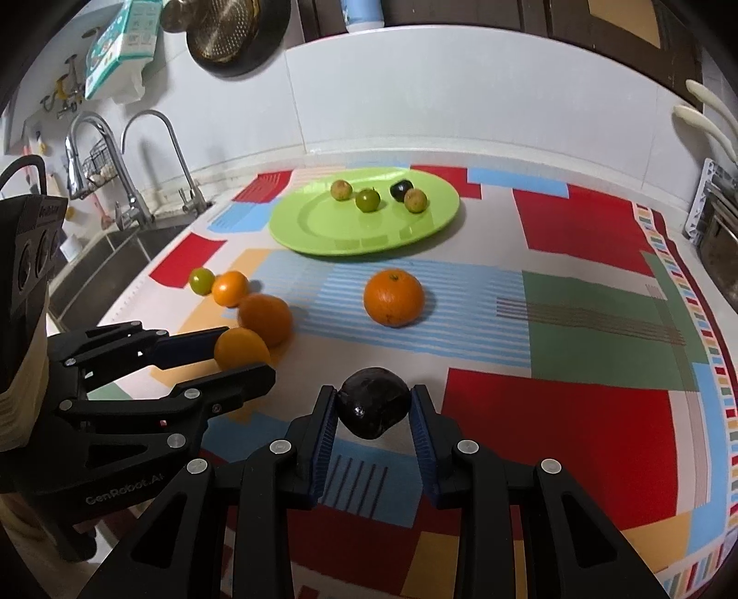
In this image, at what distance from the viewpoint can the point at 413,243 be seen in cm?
27.0

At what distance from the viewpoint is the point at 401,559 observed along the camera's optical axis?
10.2cm

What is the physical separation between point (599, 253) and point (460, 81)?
294mm

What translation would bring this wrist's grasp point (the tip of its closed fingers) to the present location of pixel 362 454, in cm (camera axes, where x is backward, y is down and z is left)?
(-1.5, 3.9, 0.7)

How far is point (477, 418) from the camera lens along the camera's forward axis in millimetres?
149

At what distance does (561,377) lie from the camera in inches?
6.14

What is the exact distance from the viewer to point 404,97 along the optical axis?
12.80 inches

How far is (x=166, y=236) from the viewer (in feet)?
1.51

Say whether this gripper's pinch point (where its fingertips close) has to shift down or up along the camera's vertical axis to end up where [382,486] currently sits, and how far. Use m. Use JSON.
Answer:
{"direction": "down", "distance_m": 0.052}

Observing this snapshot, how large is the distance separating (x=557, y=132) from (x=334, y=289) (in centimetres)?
39.4

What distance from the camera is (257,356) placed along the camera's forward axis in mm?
147

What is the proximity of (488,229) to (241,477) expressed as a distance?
300mm

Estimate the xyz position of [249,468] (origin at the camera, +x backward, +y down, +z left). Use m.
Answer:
(-0.066, 0.042, 0.034)

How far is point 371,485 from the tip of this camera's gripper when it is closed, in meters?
0.05

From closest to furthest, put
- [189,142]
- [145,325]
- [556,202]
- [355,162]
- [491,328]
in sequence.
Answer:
1. [491,328]
2. [145,325]
3. [556,202]
4. [355,162]
5. [189,142]

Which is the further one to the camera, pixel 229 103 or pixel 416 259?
pixel 229 103

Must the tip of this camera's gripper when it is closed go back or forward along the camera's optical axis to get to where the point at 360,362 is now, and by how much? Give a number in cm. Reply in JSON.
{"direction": "forward", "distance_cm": 5.7}

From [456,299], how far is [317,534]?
18.6cm

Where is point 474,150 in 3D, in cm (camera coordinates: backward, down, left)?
(-35.2, -24.9, -15.2)

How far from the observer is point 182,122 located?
41.0 cm

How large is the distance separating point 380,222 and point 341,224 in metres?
0.04

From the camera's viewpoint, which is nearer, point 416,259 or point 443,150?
point 416,259

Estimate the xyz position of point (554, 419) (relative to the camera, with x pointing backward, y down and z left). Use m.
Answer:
(-0.139, 0.062, -0.110)

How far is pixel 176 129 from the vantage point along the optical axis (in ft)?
1.39

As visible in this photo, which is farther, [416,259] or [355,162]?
[355,162]

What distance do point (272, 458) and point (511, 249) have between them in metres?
0.26

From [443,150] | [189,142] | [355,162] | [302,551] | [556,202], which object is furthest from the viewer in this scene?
[189,142]
